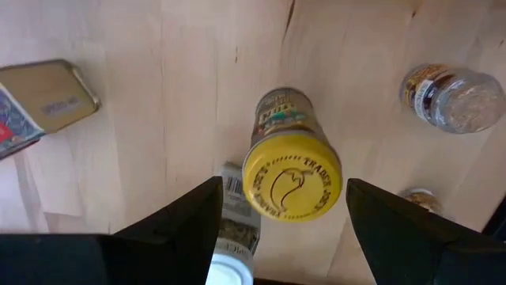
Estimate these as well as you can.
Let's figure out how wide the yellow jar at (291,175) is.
4.3 centimeters.
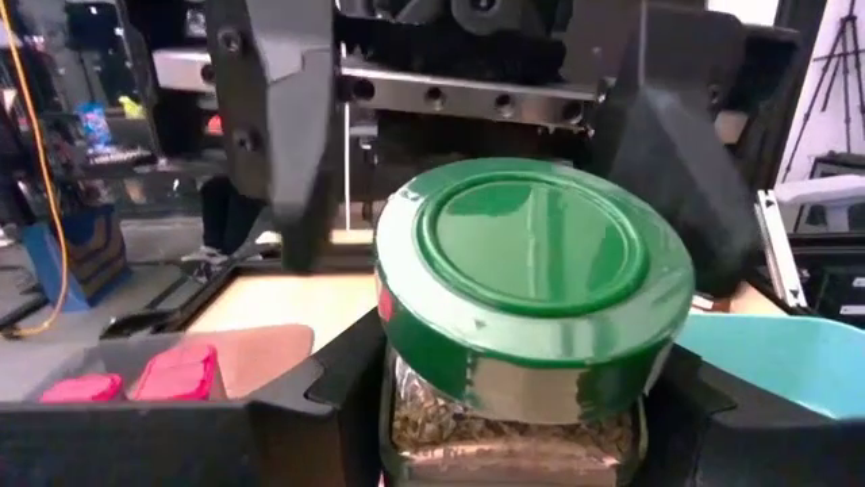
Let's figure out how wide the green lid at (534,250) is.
4.4 centimeters.
